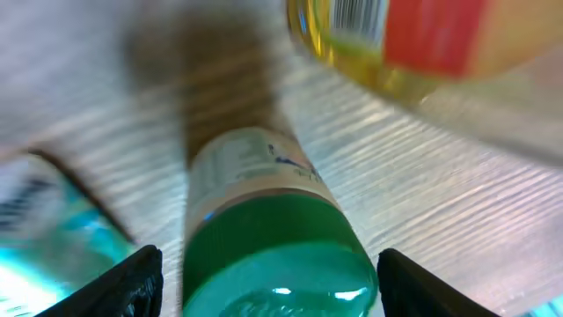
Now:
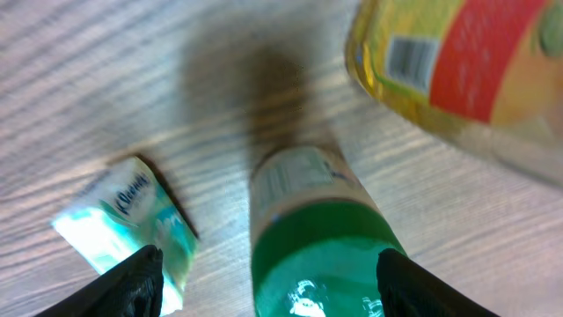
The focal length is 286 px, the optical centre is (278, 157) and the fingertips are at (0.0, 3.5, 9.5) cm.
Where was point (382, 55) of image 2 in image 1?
[326, 9]
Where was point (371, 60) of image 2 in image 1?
[316, 18]
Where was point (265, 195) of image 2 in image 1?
[197, 189]
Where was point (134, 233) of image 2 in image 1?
[24, 254]
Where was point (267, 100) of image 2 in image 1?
[198, 75]
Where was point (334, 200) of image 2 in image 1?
[278, 192]
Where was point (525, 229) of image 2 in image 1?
[485, 199]
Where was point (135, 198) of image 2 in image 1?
[29, 207]
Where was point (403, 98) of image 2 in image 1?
[356, 60]
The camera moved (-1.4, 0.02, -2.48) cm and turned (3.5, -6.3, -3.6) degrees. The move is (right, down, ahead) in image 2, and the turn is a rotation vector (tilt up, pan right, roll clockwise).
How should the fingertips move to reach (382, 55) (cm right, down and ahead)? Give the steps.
Same point in image 1: (326, 9)
Lens distortion: small
With the camera's turn undone = (326, 9) rotated by (-3.5, 6.3, 3.6) degrees = (366, 31)
Shift in y = 31 - 55 = -24 px
Pixels from centre = 31 - 157 = -126 px
Depth = (focal length × move down - pixels from centre × move ahead) / shift = (286 × 0.02 - (-126) × (-2.48)) / (-24) = (5.72 - 312.48) / (-24) = -306.76 / (-24) = 12.8 cm
Right of the camera = (x - centre x) × depth / focal length = (382 - 278) × 12.8 / 286 = 4.7 cm
Down from the camera = (y - centre y) × depth / focal length = (55 - 157) × 12.8 / 286 = -4.6 cm
From the fingertips = (right, down, depth) - fingertips = (4.7, -4.6, 12.8) - (0.0, 3.5, 9.5) = (4.7, -8.1, 3.3) cm
Would closing now pinch that exact spot? no
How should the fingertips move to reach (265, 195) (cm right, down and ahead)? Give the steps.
Same point in image 1: (197, 189)
Lens distortion: small
With the camera's turn undone = (197, 189) rotated by (-3.5, 6.3, 3.6) degrees = (227, 202)
Shift in x = 227 - 265 = -38 px
Pixels from centre = 227 - 278 = -51 px
Depth = (focal length × move right - pixels from centre × move ahead) / shift = (286 × (-1.4) - (-51) × (-2.48)) / (-38) = (-400.4 - 126.48) / (-38) = -526.88 / (-38) = 13.9 cm
Right of the camera = (x - centre x) × depth / focal length = (265 - 278) × 13.9 / 286 = -0.6 cm
Down from the camera = (y - centre y) × depth / focal length = (195 - 157) × 13.9 / 286 = 1.8 cm
From the fingertips = (right, down, depth) - fingertips = (-0.6, 1.8, 13.9) - (0.0, 3.5, 9.5) = (-0.6, -1.7, 4.4) cm
Would closing now pinch that exact spot? no
